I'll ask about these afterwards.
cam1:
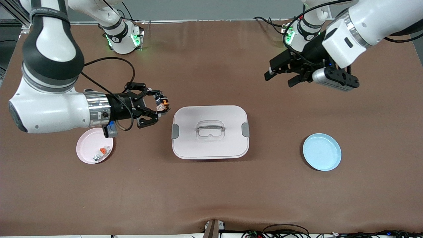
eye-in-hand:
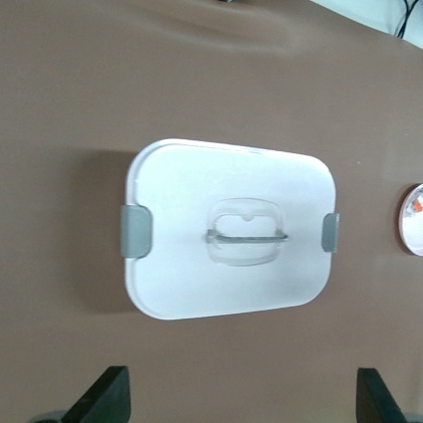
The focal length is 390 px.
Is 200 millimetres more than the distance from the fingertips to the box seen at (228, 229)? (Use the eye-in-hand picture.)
no

